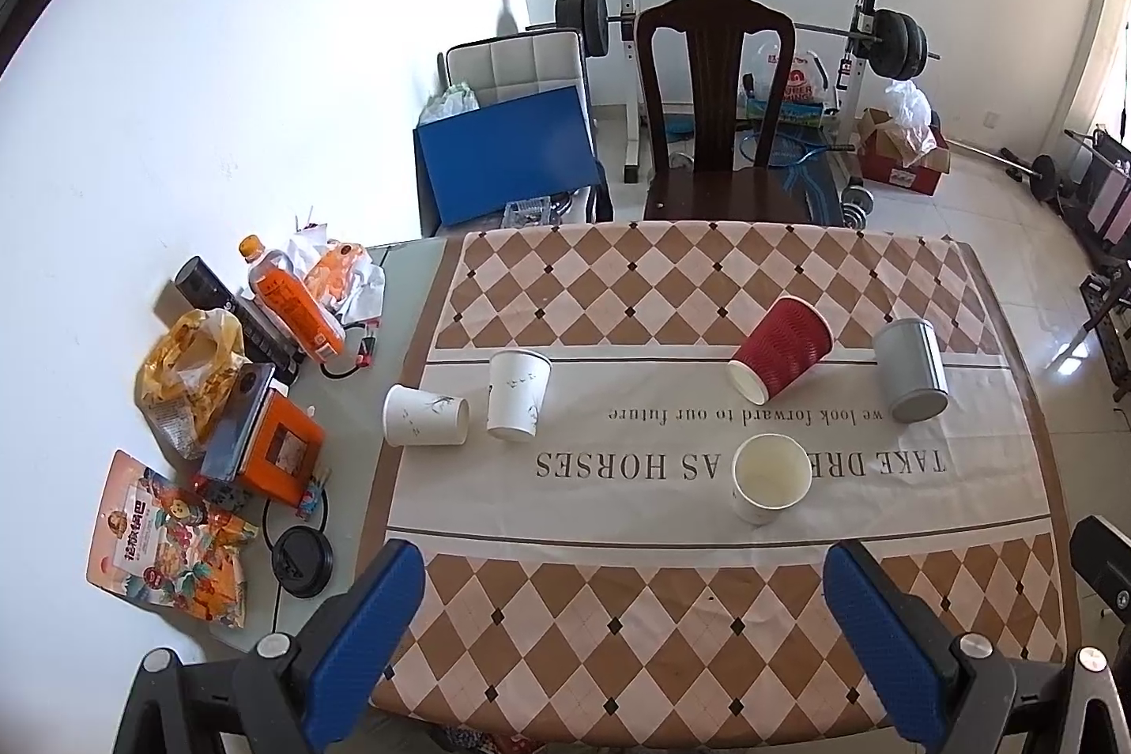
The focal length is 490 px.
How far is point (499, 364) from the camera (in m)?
0.538
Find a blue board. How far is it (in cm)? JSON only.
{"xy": [522, 148], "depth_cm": 114.8}
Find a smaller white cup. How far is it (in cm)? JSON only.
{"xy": [417, 419], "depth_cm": 51.8}
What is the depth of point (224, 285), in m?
0.482
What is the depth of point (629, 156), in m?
1.997
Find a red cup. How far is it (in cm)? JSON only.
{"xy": [790, 337], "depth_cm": 51.6}
